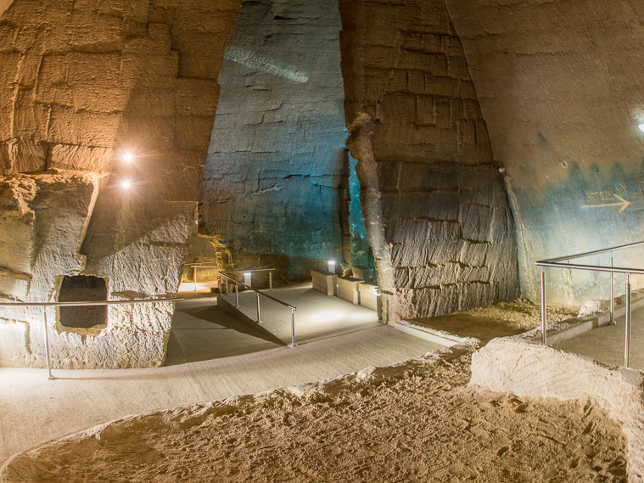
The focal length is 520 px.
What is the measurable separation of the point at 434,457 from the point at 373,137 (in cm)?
550

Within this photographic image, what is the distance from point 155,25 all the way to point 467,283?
6.38m

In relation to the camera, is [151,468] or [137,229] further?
[137,229]

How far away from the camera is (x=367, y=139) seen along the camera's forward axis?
8081mm

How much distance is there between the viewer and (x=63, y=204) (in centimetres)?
613

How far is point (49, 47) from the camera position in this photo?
240 inches

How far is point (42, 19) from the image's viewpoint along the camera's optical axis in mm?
6032

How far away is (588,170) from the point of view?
8042 mm

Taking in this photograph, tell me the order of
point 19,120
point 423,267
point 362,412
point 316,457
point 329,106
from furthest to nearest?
point 329,106
point 423,267
point 19,120
point 362,412
point 316,457

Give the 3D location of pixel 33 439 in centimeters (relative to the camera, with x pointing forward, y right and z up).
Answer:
(440, -230, -157)

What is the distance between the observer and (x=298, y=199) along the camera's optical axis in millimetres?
14019

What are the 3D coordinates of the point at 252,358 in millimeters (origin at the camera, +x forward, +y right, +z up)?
(6974, -897, -1523)

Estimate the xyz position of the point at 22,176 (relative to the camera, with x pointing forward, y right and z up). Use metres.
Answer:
(6.05, -3.38, 0.74)

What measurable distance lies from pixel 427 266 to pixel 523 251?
222cm

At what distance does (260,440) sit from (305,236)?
10281 mm

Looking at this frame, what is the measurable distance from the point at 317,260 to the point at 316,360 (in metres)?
7.53

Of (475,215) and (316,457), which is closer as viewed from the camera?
(316,457)

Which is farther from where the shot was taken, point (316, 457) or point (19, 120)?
point (19, 120)

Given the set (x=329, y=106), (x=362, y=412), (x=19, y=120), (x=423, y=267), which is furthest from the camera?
(x=329, y=106)

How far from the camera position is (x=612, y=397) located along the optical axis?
11.2 feet

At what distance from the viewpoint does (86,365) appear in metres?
6.47

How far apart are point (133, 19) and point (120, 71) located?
2.14 ft

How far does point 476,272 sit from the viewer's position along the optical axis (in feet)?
30.4
